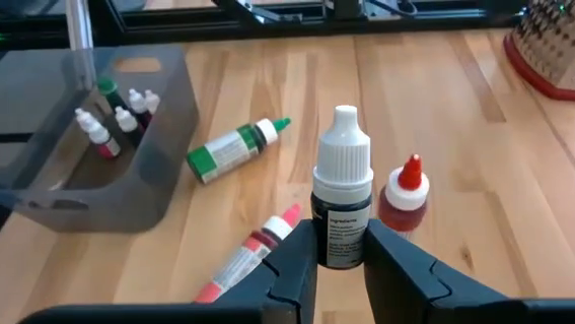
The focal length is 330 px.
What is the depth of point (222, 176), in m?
0.354
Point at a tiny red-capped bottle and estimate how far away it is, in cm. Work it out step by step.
Position in the image: (405, 191)
Edges: (387, 182), (425, 204)
Apparent size = sqrt((425 - 387)**2 + (204 - 182)**2) = 44 px
Actual size ~ 2.9 cm
Depth = focal length * actual size / apparent size = 330 * 2.9 / 44 = 21.8 cm
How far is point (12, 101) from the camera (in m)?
0.434
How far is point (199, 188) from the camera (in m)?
0.346
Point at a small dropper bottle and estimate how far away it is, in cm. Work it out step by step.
Position in the image: (342, 188)
Edges: (336, 268), (347, 105)
Apparent size = sqrt((347 - 336)**2 + (268 - 105)**2) = 163 px
Actual size ~ 4.9 cm
Depth = focal length * actual size / apparent size = 330 * 4.9 / 163 = 9.9 cm
